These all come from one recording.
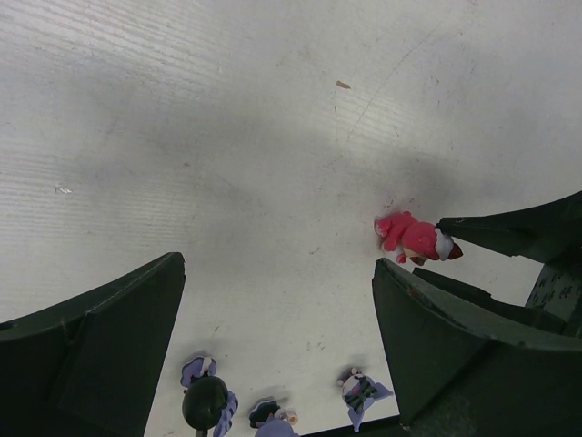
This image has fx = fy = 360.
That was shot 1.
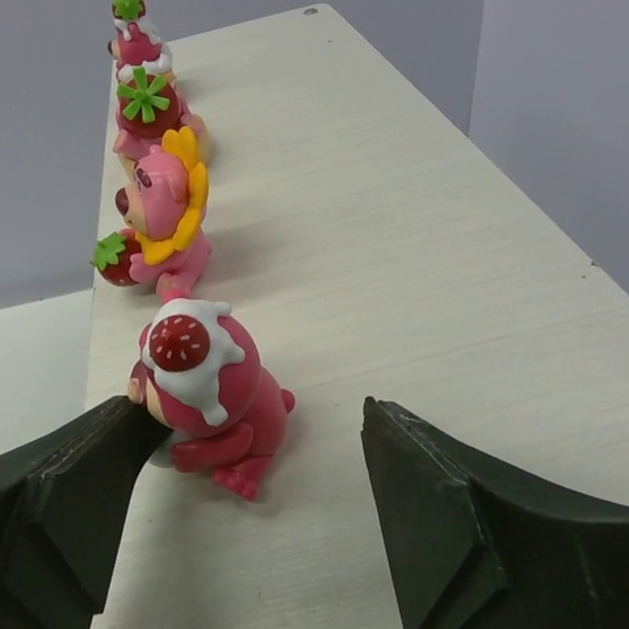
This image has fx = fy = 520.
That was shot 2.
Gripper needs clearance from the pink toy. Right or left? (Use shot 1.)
Left.
